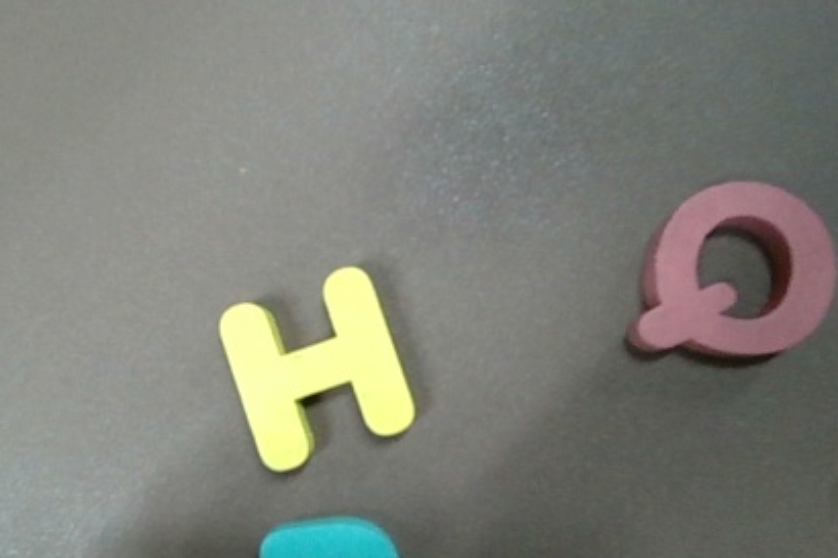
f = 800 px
**In this photo, which edge of the yellow letter at (276, 379) faces toward the pink letter at (685, 313): right or left?**
right

**Answer true or false: the yellow letter at (276, 379) is to the left of the pink letter at (685, 313).**
true

